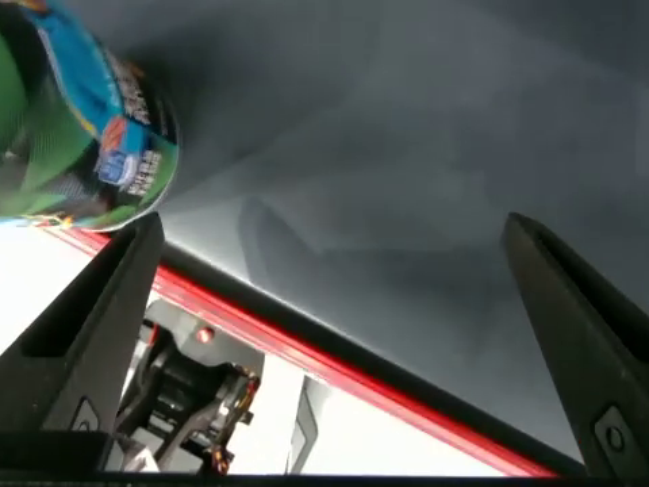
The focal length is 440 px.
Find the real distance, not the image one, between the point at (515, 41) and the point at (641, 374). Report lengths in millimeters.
133

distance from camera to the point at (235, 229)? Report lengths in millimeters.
167

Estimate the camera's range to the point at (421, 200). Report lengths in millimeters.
165

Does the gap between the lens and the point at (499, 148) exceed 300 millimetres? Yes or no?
No

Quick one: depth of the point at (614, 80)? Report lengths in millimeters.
167

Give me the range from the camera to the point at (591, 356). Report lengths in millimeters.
88

